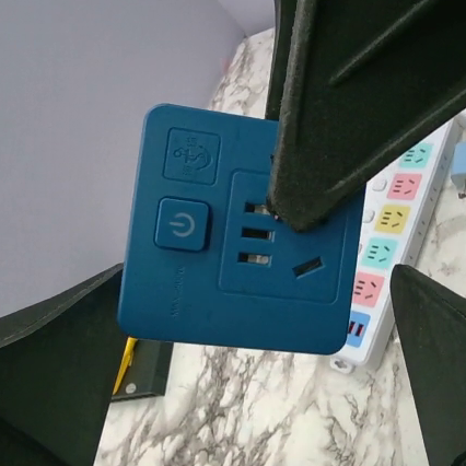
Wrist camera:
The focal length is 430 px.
Scanning this photo from top to bottom, which do you reach first, the blue cube adapter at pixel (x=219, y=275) or the white power strip? the white power strip
If a depth image from this camera shows near things brighter, would the white power strip appear darker than the blue cube adapter? yes
Suppose a hand passes sideways just in front of the lens, blocking the white power strip later than the blue cube adapter. From which side, left or right, did it enter? left
A gripper starting at the camera moves straight at a fixed speed. Which of the white power strip or the blue cube adapter takes less time to reach? the blue cube adapter
Pushing the blue cube adapter away from the white power strip: left or right, camera view? left
